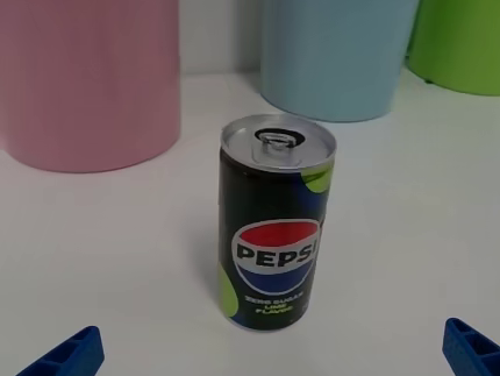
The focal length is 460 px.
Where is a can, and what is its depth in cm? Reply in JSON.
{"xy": [273, 188], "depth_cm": 18.9}
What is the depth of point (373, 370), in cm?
22.5
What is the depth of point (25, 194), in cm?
32.6
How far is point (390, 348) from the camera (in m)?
0.237
